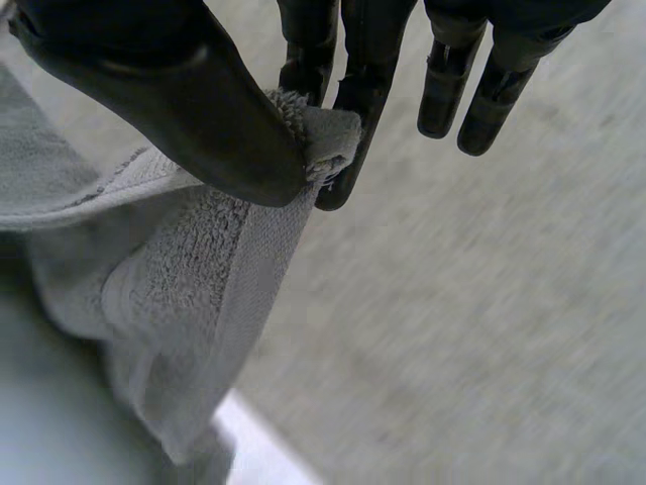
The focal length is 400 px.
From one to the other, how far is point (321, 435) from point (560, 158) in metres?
0.482

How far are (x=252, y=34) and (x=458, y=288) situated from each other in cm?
49.0

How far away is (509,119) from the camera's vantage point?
0.523 meters

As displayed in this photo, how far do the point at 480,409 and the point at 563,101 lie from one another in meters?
0.409

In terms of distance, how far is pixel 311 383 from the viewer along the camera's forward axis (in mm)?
548

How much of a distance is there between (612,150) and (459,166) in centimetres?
18.3

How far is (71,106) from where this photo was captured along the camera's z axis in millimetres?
690

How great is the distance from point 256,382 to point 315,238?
0.725ft

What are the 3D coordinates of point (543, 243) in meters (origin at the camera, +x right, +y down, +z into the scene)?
(0.283, 0.005, 0.498)

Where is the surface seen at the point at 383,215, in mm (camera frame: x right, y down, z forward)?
(87, -32, 548)

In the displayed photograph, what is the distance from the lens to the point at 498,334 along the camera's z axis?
0.500 meters

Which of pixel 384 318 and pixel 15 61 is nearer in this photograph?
pixel 384 318

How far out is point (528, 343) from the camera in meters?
0.491

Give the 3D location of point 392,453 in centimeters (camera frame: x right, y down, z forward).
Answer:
(9.5, 27.9, 51.5)

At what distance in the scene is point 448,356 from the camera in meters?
0.511

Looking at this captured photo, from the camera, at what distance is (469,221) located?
52.1cm

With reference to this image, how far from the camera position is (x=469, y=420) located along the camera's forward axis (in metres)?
0.498

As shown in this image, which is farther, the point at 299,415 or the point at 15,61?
the point at 15,61

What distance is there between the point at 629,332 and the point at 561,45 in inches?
14.66

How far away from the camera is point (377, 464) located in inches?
20.42
